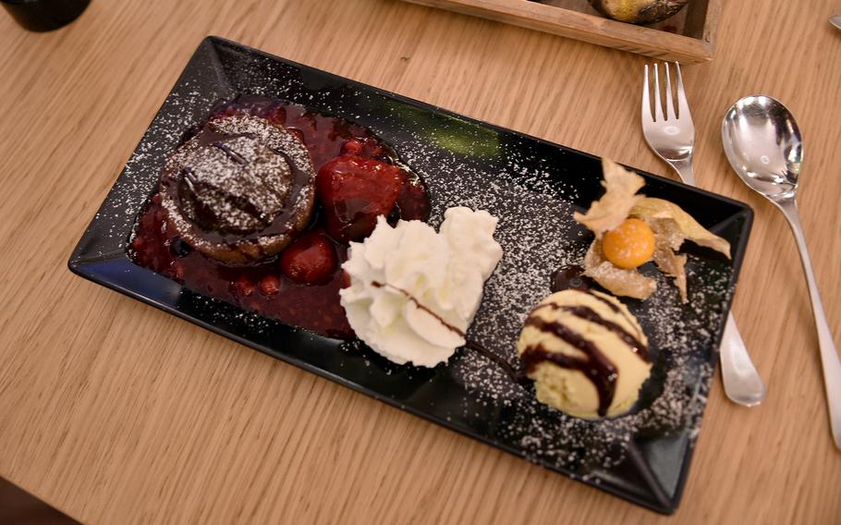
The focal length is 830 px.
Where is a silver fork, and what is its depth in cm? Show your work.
Pixel: (678, 156)
Edges: (653, 67), (750, 406)
Size in the image = √((750 − 653)² + (406 − 67)²) = 353 px
Actual size ≈ 17.8 cm
Depth = focal length × actual size / size in the image = 830 × 17.8 / 353 = 41.9 cm
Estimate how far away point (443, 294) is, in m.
0.38
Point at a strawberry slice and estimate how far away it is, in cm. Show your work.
Pixel: (357, 194)
Edges: (325, 227), (387, 164)
Size in the image = √((387 − 325)² + (227 − 164)²) = 88 px
Actual size ≈ 4.3 cm
Depth = focal length × actual size / size in the image = 830 × 4.3 / 88 = 40.6 cm
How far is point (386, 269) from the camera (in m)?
0.37
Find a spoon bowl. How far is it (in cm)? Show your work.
Pixel: (763, 145)
Edges: (745, 97), (785, 197)
Size in the image = √((785 − 745)² + (197 − 97)²) = 108 px
Actual size ≈ 5.4 cm
Depth = focal length × actual size / size in the image = 830 × 5.4 / 108 = 41.5 cm
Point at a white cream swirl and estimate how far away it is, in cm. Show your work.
Pixel: (420, 285)
Edges: (363, 340), (489, 214)
Size in the image = √((489 − 363)² + (340 − 214)²) = 178 px
Actual size ≈ 8.1 cm
Depth = focal length × actual size / size in the image = 830 × 8.1 / 178 = 37.8 cm
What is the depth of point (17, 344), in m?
0.44
